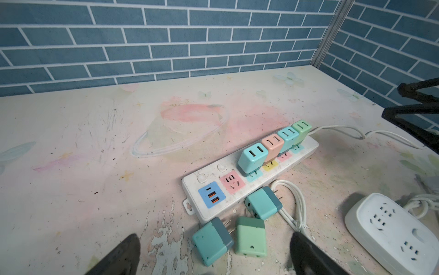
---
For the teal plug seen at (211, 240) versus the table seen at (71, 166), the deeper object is the table.
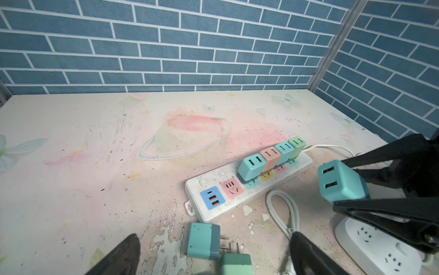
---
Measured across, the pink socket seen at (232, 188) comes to 3.3 cm.
